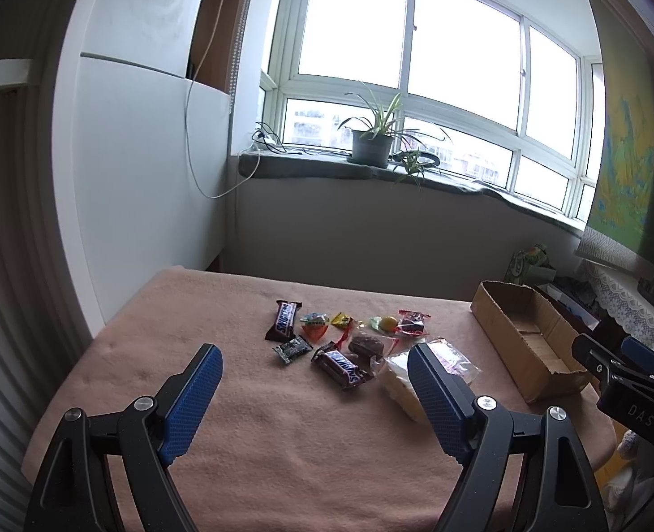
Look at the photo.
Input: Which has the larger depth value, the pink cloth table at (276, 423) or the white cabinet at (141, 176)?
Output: The white cabinet
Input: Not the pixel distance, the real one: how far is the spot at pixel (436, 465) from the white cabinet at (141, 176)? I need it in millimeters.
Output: 587 millimeters
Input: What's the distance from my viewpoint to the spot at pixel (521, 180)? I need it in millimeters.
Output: 1540 millimeters
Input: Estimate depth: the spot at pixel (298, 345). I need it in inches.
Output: 13.8 inches
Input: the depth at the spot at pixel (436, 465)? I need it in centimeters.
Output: 21.0 centimeters
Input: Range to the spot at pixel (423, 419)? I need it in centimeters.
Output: 25.4 centimeters
